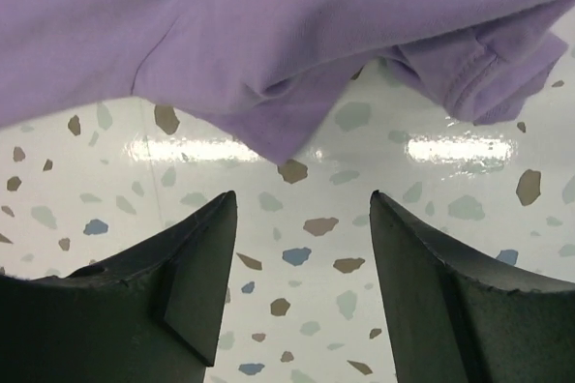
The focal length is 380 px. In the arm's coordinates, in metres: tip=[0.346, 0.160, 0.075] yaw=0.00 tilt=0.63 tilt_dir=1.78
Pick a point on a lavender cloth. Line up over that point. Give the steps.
Lavender cloth: pixel (136, 10)
Spot straight below the gripper: (321, 158)
Error right in the image ≈ -0.087 m
Error up in the image ≈ 0.077 m
Image right, in the arm's axes = (cos(yaw), sin(yaw)) = (cos(0.00), sin(0.00)) = (1.000, 0.000)
Image up, in the arm's axes = (-sin(yaw), cos(yaw)) = (0.000, 1.000)
Move = error right × image right + error up × image up = -0.087 × (1.000, 0.000) + 0.077 × (0.000, 1.000) = (-0.087, 0.077) m
Goal = tip + move = (0.346, 0.160) + (-0.087, 0.077) = (0.259, 0.237) m
Distance to move = √((-0.087)² + 0.077²) = 0.116 m
Lined up before the move (within 0.02 m)? 0.116 ≥ 0.02, so no
